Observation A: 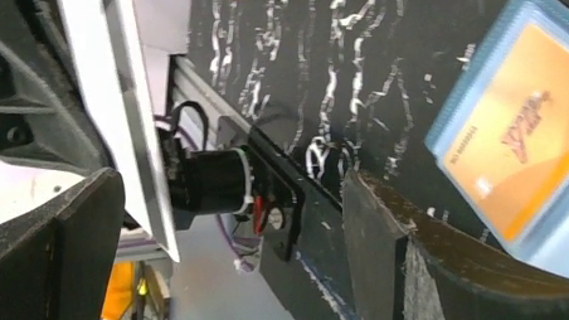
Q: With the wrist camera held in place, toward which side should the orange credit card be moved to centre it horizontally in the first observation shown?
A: Left.
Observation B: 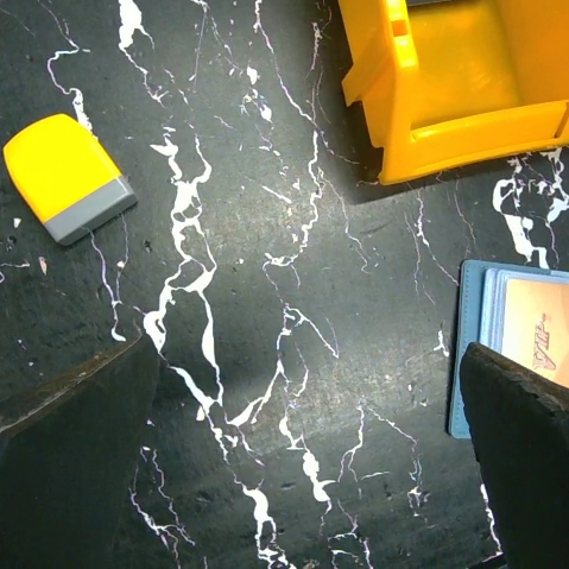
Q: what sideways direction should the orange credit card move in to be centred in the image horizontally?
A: Left.
